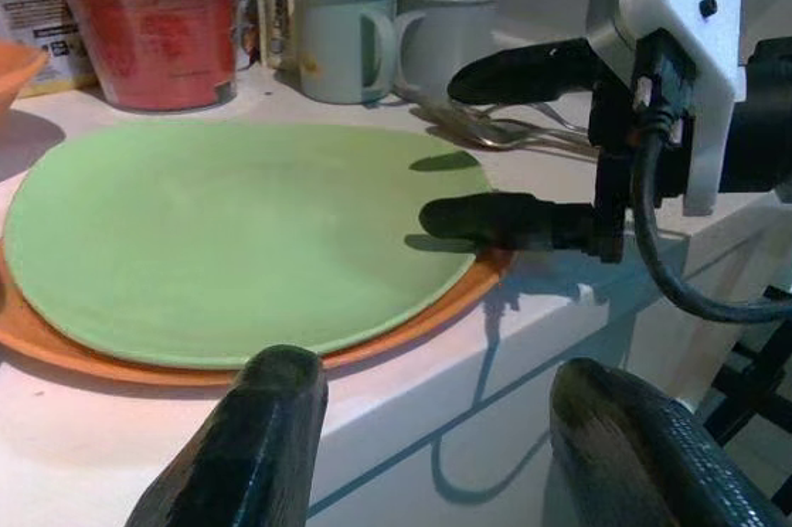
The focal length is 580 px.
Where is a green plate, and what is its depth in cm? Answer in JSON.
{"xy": [231, 237], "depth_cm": 27.9}
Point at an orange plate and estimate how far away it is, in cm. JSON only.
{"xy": [17, 322], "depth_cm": 21.6}
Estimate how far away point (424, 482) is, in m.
0.303
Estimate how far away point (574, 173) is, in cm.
38.1
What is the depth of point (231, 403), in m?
0.079
